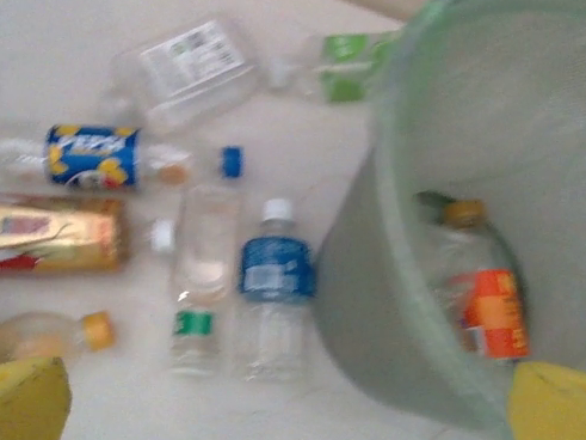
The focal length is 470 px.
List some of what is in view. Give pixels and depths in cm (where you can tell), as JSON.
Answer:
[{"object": "blue-labelled bottle", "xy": [276, 267], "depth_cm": 39.1}, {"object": "orange-labelled bottle", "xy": [488, 304], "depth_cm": 41.2}, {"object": "bin wall", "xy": [380, 250]}]

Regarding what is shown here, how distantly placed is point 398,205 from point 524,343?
0.984 feet

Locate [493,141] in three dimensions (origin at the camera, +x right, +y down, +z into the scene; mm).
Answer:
(159, -62, 374)

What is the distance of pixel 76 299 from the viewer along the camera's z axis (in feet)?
1.37

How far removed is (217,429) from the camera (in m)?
0.40

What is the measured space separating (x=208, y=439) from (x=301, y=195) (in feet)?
0.79

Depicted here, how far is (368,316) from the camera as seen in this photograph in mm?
292

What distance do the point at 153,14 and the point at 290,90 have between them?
18.3cm

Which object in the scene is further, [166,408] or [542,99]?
[166,408]

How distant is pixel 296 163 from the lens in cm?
49.4

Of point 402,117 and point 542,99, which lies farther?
point 542,99

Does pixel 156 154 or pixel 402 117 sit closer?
pixel 402 117

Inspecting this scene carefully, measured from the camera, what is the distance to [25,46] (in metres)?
0.49

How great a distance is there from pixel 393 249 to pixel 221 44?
357 millimetres

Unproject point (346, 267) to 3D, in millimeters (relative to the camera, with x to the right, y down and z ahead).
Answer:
(36, 32, 317)

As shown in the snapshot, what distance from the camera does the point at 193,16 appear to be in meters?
0.54

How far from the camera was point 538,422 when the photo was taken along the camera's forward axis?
86 millimetres

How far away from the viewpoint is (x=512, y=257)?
47.7 centimetres
